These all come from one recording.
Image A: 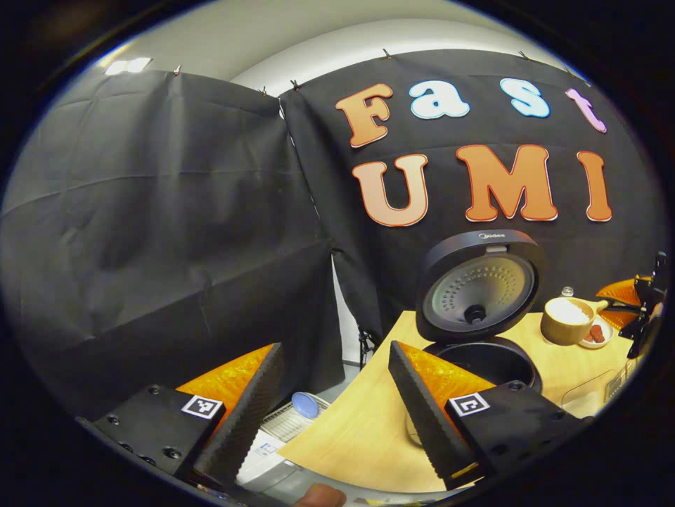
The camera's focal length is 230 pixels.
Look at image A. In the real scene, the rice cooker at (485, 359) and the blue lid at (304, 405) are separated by 44.1 inches, point to point.
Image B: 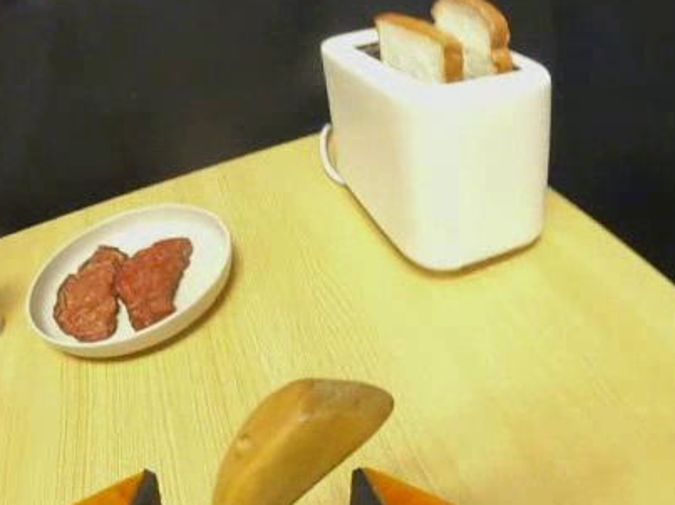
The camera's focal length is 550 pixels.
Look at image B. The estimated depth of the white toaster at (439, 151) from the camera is 13.2 inches.
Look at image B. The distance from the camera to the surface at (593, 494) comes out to 9.8 inches.
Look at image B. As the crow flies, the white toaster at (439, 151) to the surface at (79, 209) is 20.6 inches.
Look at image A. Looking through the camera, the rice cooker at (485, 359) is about 13.1 inches away.
